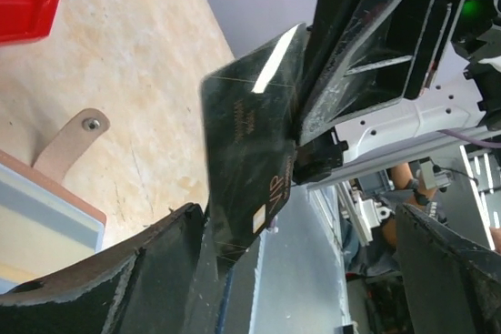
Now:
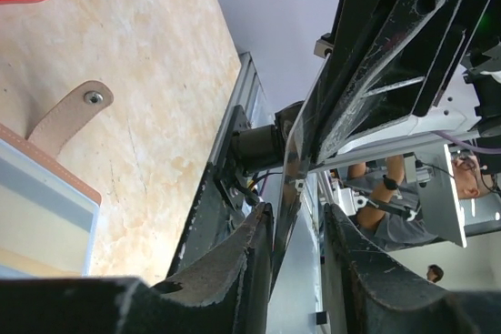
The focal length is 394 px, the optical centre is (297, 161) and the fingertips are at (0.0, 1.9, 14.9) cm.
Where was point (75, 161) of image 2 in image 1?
[80, 185]
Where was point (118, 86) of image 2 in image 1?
[120, 113]
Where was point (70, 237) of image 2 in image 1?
[76, 254]
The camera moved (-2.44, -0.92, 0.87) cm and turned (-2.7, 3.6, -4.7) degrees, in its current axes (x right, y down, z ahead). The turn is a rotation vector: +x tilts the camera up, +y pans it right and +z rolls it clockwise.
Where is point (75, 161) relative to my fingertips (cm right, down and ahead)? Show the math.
Same point in image 1: (80, 185)
Lens distortion: small
Without the rotation = (80, 185) rotated by (2.7, -3.6, 4.7) degrees = (46, 147)
Shift in x = 46 - 75 = -29 px
Pixels from centre = 46 - 297 = -251 px
Depth = (focal length × move right - pixels from centre × move ahead) / shift = (394 × (-2.44) - (-251) × 0.87) / (-29) = (-961.36 - (-218.37)) / (-29) = -742.99 / (-29) = 25.6 cm
Right of the camera = (x - centre x) × depth / focal length = (75 - 297) × 25.6 / 394 = -14.4 cm
Down from the camera = (y - centre y) × depth / focal length = (161 - 161) × 25.6 / 394 = 0.0 cm
From the fingertips = (right, down, depth) - fingertips = (-14.4, 0.0, 25.6) - (0.0, 1.9, 14.9) = (-14.4, -1.9, 10.7) cm
Would the fingertips close on that exact spot? no
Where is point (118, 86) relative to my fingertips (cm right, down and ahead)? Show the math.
Same point in image 1: (120, 113)
Lens distortion: small
Without the rotation = (120, 113) rotated by (2.7, -3.6, 4.7) degrees = (93, 76)
Shift in x = 93 - 118 = -25 px
Pixels from centre = 93 - 297 = -204 px
Depth = (focal length × move right - pixels from centre × move ahead) / shift = (394 × (-2.44) - (-204) × 0.87) / (-25) = (-961.36 - (-177.48)) / (-25) = -783.88 / (-25) = 31.4 cm
Right of the camera = (x - centre x) × depth / focal length = (118 - 297) × 31.4 / 394 = -14.3 cm
Down from the camera = (y - centre y) × depth / focal length = (86 - 161) × 31.4 / 394 = -6.0 cm
From the fingertips = (right, down, depth) - fingertips = (-14.3, -6.0, 31.4) - (0.0, 1.9, 14.9) = (-14.3, -7.9, 16.5) cm
Would the fingertips close on that exact spot? no
